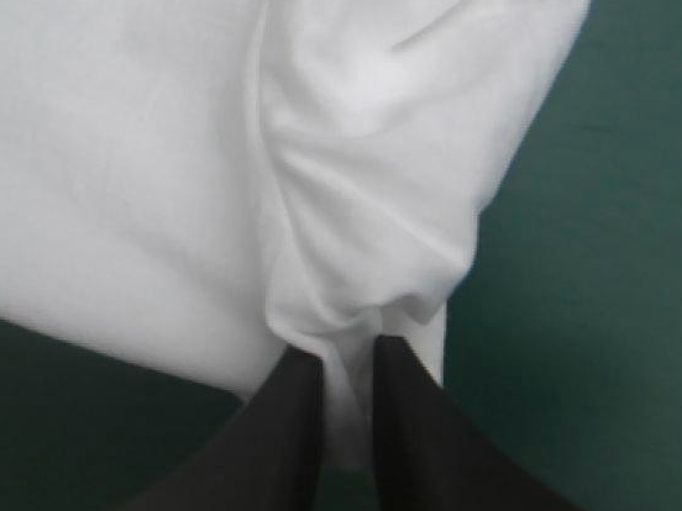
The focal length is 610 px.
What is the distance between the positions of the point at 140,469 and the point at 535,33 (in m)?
0.15

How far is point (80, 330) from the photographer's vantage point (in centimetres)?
16.3

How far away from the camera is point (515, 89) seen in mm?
143

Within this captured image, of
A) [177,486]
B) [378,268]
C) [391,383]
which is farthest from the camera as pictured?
[378,268]

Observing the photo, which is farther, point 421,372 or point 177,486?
point 421,372

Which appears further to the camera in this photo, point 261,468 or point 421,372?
point 421,372

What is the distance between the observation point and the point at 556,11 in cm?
14.4

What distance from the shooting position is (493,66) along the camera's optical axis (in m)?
0.14

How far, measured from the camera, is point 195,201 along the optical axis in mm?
161

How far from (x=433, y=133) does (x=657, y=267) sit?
0.06 metres

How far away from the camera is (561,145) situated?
0.15 meters

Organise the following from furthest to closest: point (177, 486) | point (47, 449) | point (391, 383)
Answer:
1. point (47, 449)
2. point (391, 383)
3. point (177, 486)

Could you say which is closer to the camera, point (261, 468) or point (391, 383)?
point (261, 468)

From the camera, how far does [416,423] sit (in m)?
0.09

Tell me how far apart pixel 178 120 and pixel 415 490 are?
118mm

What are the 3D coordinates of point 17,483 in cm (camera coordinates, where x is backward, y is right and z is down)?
(-17.9, -9.1, 6.4)

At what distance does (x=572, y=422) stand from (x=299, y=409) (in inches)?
3.56

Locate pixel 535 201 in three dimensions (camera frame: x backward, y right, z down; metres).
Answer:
(-0.152, 0.049, -0.013)

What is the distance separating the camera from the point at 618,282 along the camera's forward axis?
15.0 cm

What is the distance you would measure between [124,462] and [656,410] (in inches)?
5.46

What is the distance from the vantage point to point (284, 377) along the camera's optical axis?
3.95 inches

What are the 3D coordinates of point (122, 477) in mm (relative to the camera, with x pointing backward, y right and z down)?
(-173, -60, 61)
